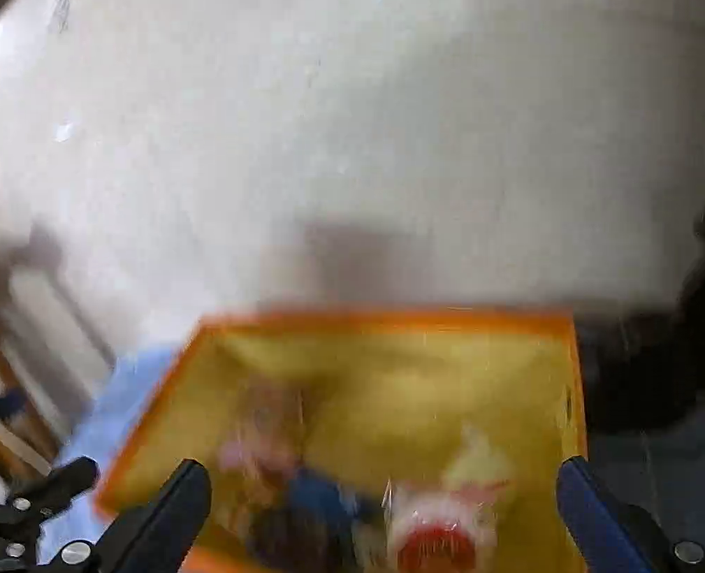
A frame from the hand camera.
Estimate depth: the orange box seen at (383, 323). Roughly is fine.

about 35 cm

Is the surface at (444, 562) less than 9.5 cm out from the lens?

no

